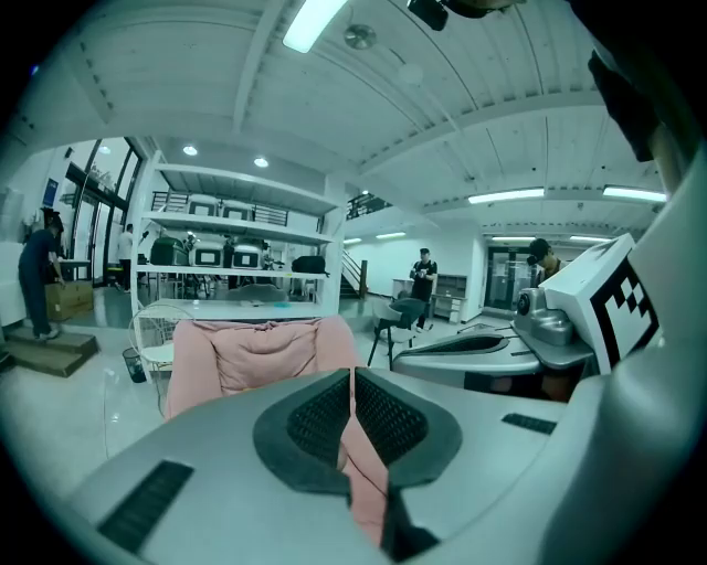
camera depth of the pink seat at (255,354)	1.6 ft
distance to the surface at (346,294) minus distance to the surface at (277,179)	10.3 ft
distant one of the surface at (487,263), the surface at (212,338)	the surface at (487,263)
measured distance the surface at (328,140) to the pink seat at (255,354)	8.6 ft
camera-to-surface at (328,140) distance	6.2 ft
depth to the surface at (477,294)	14.5 ft
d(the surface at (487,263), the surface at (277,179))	21.9 ft
